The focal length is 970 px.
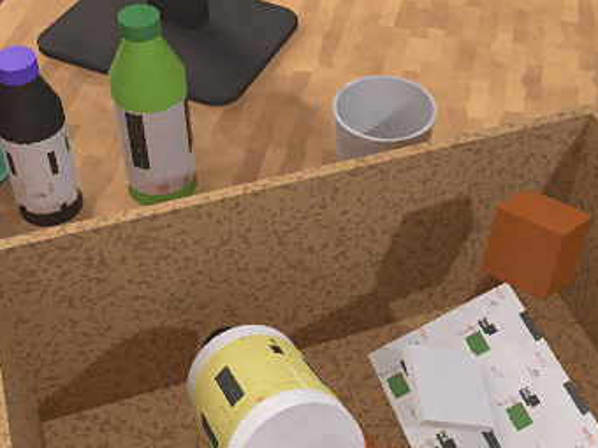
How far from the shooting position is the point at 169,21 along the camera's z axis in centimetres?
97.4

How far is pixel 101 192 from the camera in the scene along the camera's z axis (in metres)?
0.820

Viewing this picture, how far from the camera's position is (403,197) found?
2.043 ft

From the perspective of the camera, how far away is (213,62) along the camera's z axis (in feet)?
3.050

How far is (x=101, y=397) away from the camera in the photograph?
0.664m

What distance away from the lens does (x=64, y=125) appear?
0.746 m

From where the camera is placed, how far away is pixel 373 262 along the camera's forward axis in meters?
0.659
